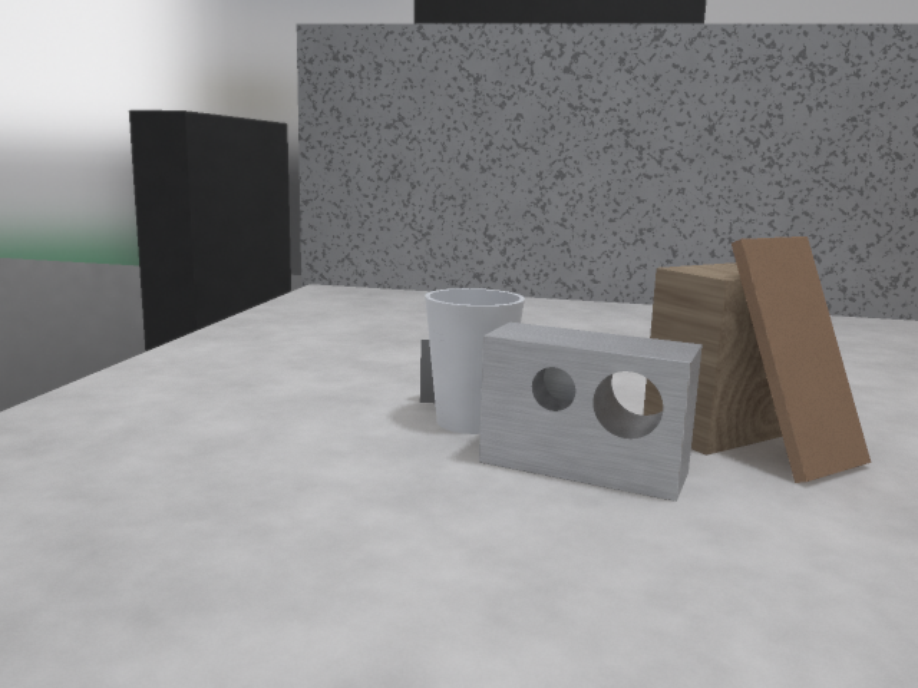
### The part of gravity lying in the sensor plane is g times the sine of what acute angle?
76 deg

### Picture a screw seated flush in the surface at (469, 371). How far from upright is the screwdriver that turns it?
83 deg

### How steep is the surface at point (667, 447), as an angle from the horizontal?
90 deg

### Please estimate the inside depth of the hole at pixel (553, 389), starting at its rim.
0.9 inches

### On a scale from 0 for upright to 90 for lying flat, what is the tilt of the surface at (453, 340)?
7 deg

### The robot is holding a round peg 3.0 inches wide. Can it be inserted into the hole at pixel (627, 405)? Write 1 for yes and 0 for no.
0

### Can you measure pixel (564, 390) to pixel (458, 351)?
3.0 inches

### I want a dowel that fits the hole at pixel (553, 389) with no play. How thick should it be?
1.0 inches

